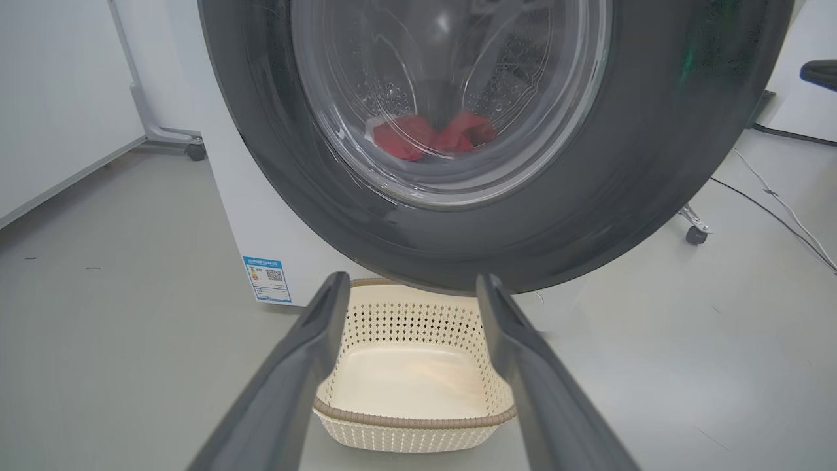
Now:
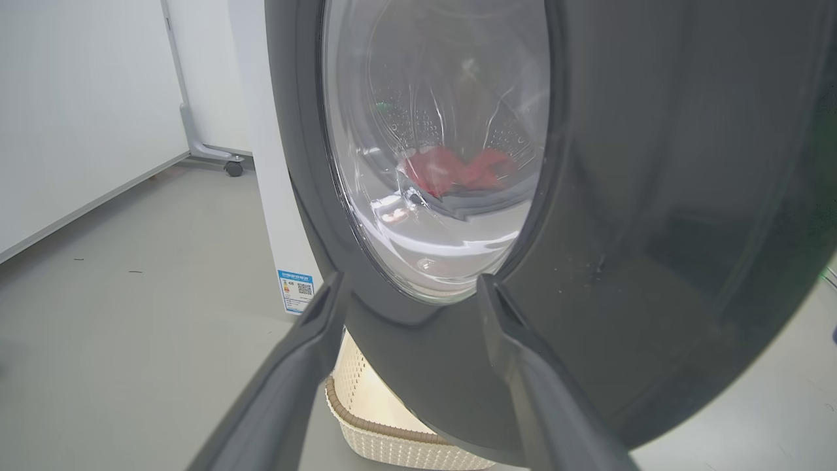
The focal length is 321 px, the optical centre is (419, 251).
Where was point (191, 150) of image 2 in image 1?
[147, 134]
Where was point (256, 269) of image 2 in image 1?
[225, 258]
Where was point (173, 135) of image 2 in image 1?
[125, 118]
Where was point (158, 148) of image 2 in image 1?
[110, 134]
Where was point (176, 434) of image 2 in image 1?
[146, 437]
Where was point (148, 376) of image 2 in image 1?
[112, 378]
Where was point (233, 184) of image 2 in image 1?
[195, 169]
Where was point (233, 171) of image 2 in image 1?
[194, 155]
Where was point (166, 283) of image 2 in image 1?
[127, 278]
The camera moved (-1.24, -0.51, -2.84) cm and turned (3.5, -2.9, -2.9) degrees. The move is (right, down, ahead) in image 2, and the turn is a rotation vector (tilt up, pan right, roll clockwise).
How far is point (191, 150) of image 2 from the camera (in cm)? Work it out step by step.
Same point in image 1: (147, 134)
Lens distortion: too large to triangulate
Depth ≈ 112.4 cm
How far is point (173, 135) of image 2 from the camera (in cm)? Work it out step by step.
Same point in image 1: (125, 118)
Lens distortion: too large to triangulate
Depth ≈ 103.0 cm
